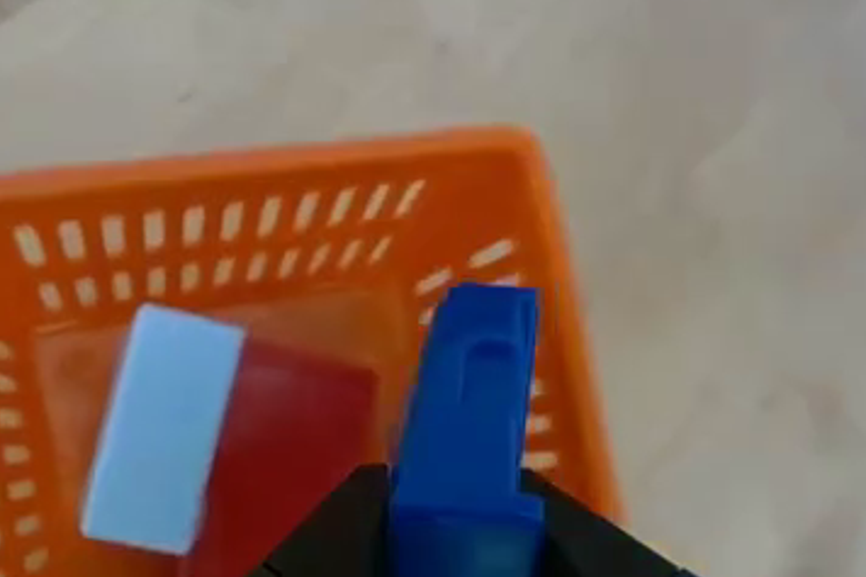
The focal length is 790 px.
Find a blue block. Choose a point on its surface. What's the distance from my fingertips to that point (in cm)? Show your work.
Where the fingertips would meet: at (440, 501), depth ≈ 11.0 cm
Blue block: at (458, 502), depth ≈ 8.2 cm
Forward = object depth − fingertip depth = 8.2 − 11.0 = -2.8 cm
Right of the fingertips ≈ -0.1 cm
Down from the fingertips ≈ -0.5 cm
Distance = √(forward² + right² + down²) = √((-2.8)² + (-0.1)² + (-0.5)²) = 2.8 cm
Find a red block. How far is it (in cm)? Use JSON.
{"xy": [290, 439], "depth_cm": 15.8}
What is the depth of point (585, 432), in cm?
14.8
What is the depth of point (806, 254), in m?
0.228
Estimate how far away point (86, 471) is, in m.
0.165
